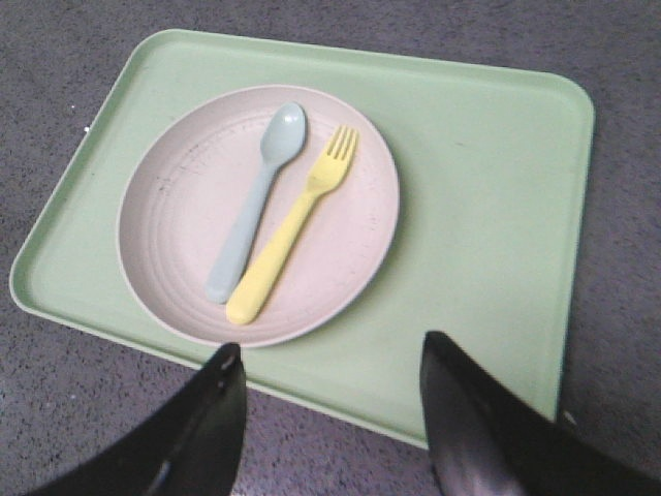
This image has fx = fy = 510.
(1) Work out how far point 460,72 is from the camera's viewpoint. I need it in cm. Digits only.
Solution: 38.8
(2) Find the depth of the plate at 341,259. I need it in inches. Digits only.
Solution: 13.7
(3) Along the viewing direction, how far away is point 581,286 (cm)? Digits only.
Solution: 31.5
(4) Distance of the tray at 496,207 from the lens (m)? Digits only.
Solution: 0.344
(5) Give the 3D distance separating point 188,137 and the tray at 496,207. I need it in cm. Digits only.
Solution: 23.9
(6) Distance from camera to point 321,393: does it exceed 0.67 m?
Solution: No.
